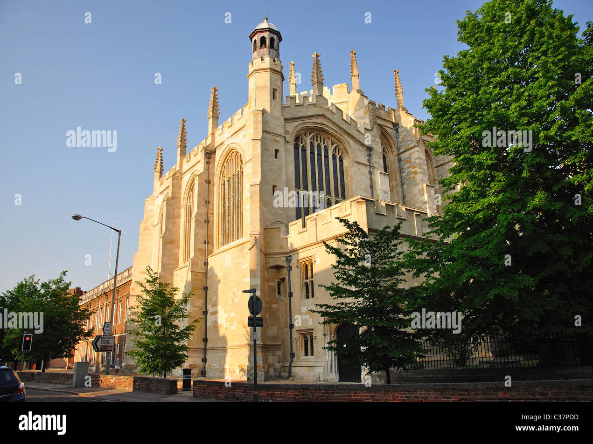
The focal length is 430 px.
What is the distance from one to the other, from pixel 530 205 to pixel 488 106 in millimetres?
3779

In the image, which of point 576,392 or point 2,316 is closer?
point 576,392

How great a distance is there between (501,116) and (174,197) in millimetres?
27894

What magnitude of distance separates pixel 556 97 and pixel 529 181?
2776 mm

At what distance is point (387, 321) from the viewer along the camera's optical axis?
12.8m

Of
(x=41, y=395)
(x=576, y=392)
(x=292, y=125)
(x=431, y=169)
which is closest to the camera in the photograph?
(x=576, y=392)

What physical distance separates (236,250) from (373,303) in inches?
483

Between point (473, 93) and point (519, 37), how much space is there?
229 cm

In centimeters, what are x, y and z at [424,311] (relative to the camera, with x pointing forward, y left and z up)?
(1414, -417, -294)

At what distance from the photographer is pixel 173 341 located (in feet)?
69.7

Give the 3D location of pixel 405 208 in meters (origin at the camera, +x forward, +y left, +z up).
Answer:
(21.16, -5.30, 0.66)

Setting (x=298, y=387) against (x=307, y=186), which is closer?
(x=298, y=387)

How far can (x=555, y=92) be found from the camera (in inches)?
511

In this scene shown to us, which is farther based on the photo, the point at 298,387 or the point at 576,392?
the point at 298,387

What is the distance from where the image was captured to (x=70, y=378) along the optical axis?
24890 millimetres

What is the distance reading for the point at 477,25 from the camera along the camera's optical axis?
15.4 m

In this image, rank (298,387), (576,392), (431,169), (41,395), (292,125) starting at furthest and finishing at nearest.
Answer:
(431,169) > (292,125) > (41,395) > (298,387) > (576,392)

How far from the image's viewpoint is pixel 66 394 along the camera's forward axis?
19.0 m

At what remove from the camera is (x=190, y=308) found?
1056 inches

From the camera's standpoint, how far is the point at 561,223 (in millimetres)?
12799

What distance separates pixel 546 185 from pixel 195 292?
68.0ft

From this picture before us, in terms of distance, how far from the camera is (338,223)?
19.9 meters

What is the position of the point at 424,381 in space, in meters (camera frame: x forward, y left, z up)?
(14.99, -4.43, -5.51)
